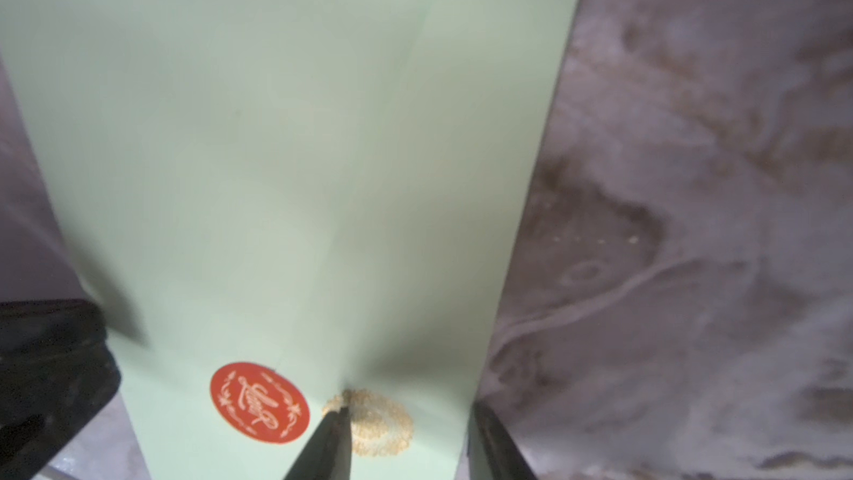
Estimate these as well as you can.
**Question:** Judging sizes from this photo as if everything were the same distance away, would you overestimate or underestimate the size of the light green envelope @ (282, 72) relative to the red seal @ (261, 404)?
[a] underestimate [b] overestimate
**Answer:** b

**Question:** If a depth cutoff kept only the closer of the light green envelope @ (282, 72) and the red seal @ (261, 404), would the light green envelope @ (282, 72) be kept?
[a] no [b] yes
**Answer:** b

